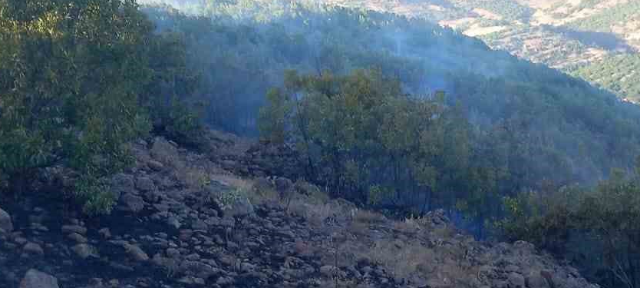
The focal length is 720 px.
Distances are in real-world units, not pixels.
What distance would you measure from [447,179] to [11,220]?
17371mm

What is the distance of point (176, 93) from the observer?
32.4 m

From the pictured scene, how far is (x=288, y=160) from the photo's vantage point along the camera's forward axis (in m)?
25.5

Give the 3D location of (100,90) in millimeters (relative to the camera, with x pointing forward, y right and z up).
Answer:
(12710, -3708, 932)

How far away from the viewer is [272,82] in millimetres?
52810

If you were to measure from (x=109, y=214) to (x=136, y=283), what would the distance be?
94.7 inches

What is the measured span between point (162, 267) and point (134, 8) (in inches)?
365

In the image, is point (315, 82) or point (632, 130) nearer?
point (315, 82)

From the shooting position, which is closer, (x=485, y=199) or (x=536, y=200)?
(x=536, y=200)

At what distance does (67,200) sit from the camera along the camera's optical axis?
39.7ft

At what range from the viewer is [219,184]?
648 inches

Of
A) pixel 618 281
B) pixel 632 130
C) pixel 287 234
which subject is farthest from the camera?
pixel 632 130

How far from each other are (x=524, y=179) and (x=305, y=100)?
13431 millimetres

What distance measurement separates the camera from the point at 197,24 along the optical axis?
6386 centimetres

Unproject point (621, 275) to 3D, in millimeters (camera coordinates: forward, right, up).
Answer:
(18292, 7865, -3433)

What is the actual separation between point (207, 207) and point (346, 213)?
170 inches

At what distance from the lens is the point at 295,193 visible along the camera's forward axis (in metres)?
19.1

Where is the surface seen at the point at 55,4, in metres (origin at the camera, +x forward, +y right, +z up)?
(12.52, -4.42, 2.37)

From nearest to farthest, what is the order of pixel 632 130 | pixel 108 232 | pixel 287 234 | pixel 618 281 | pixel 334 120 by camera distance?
pixel 108 232
pixel 287 234
pixel 618 281
pixel 334 120
pixel 632 130

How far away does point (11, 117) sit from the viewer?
36.6 feet

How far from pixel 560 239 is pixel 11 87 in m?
14.3

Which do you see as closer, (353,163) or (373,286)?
(373,286)

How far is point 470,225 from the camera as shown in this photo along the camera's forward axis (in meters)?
29.9
